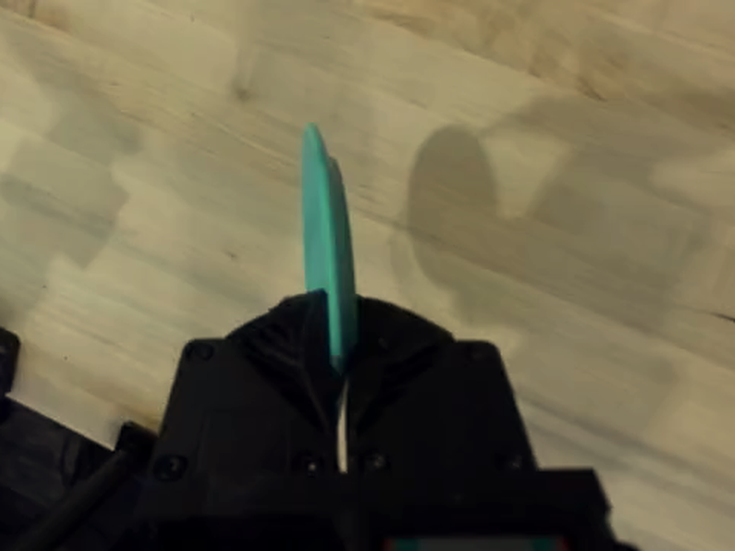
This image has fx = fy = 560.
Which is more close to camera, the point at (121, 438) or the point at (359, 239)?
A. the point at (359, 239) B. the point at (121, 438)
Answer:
A.
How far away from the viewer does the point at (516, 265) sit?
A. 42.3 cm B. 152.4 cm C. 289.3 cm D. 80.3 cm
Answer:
A.
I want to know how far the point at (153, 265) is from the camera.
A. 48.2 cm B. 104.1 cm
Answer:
A.
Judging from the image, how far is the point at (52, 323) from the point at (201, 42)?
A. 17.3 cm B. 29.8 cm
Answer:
B.
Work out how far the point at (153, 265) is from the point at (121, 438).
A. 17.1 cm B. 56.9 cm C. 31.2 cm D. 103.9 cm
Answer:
A.
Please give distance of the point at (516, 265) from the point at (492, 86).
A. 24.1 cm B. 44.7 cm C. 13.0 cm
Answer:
C.
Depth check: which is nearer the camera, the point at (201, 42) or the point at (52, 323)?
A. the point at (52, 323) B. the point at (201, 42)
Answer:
B.
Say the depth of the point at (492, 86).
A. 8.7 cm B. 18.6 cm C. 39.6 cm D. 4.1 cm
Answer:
C.
